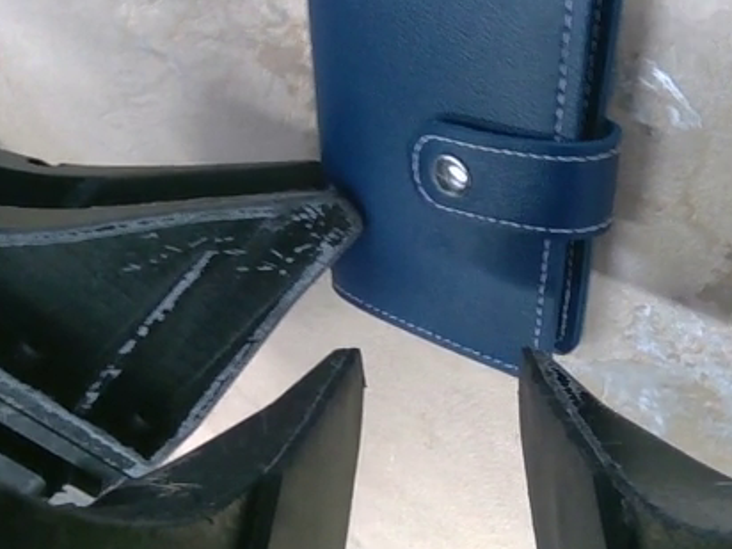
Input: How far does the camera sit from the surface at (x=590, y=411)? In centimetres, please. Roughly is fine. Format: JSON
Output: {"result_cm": 10}
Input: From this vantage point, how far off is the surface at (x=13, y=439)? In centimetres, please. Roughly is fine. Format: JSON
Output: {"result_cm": 17}
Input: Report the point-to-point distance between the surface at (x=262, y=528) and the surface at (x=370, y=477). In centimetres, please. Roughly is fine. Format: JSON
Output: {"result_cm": 20}
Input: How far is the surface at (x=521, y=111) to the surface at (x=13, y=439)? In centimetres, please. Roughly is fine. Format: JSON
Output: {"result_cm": 13}
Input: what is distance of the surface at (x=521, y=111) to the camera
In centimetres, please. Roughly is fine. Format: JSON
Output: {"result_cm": 14}
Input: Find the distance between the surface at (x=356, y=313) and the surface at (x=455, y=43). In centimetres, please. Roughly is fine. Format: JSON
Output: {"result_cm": 11}
